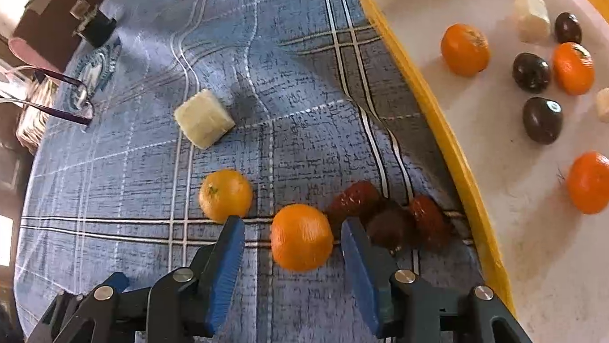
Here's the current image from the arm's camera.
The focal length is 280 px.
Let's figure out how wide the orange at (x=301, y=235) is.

32 mm

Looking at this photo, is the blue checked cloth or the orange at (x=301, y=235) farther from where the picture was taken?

The blue checked cloth

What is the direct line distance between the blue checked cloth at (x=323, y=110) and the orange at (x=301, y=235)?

76 mm

